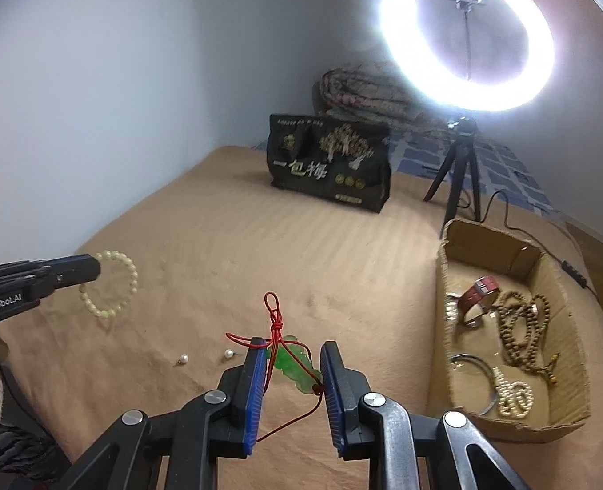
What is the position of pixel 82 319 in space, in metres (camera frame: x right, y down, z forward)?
(-0.297, 0.092, 0.273)

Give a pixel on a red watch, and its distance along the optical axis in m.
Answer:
(477, 297), 0.226 m

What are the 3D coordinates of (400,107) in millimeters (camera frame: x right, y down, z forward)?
(420, -596, 1009)

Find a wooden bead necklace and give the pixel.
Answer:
[523,326]

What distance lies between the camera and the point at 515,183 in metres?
0.68

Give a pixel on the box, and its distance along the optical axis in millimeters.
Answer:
[443,322], 207 millimeters

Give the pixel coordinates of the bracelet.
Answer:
(112,284)

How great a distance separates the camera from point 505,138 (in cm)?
117.3

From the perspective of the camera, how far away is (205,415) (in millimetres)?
61

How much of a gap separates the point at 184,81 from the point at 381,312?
2.158 feet

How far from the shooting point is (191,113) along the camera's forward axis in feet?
1.97

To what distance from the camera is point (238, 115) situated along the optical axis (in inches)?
29.94

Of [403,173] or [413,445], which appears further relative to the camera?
[403,173]

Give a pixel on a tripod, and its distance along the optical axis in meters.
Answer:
(464, 146), 0.360 meters

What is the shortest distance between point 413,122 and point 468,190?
0.62 metres

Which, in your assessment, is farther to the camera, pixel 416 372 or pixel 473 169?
pixel 473 169

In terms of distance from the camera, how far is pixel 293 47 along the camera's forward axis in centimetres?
87.9

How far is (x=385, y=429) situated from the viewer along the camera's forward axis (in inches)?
2.24

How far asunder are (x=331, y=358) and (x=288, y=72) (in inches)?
42.80

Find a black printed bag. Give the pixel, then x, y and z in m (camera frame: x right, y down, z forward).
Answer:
(328, 164), at (0.047, -0.142, 0.467)

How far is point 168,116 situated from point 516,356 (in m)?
0.76

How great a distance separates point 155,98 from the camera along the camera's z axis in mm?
488

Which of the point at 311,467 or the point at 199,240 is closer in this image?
the point at 311,467
